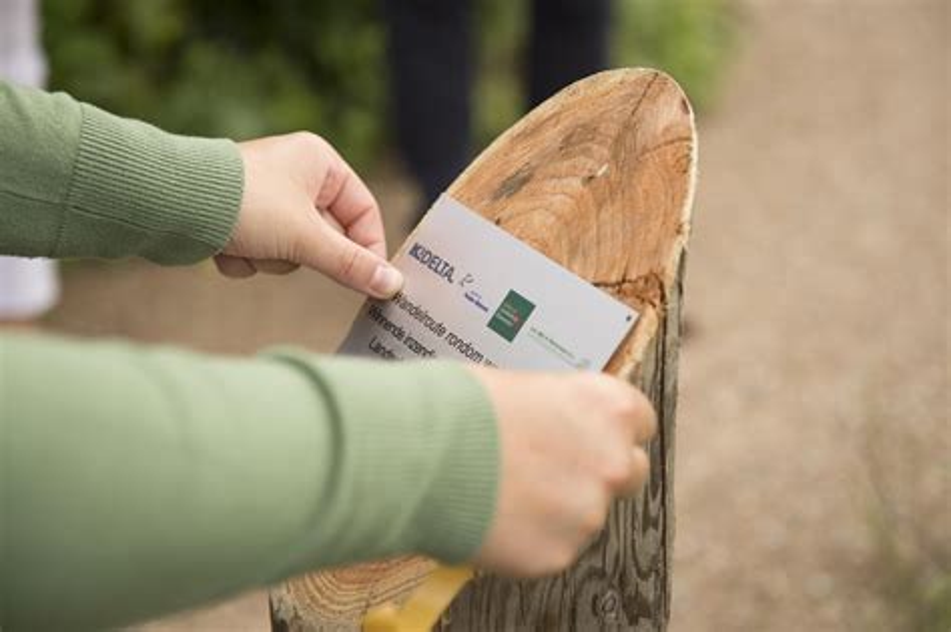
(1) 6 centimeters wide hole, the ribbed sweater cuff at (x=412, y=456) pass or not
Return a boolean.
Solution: false
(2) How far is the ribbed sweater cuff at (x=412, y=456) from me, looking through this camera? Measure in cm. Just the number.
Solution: 80.2
